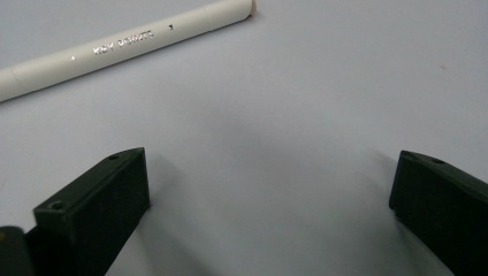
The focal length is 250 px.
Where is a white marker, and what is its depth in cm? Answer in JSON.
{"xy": [36, 74], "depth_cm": 11.2}
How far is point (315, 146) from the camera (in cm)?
10.6
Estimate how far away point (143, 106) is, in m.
0.114
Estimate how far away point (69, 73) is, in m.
0.116
